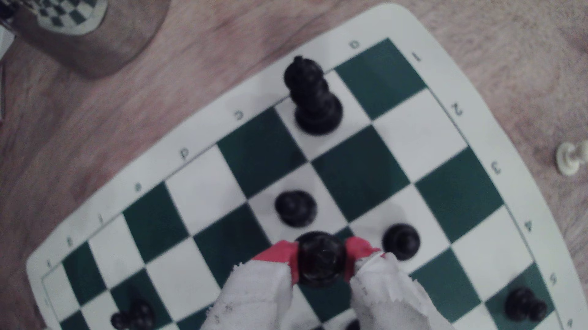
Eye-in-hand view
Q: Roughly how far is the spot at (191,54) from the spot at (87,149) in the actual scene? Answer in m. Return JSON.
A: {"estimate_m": 0.097}
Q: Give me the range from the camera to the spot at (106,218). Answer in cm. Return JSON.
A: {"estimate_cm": 20.3}
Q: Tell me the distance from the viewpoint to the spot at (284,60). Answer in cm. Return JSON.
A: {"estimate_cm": 20.2}
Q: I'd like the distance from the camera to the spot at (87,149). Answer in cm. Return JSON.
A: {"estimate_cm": 21.6}
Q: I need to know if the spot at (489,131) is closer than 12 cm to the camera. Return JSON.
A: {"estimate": false}
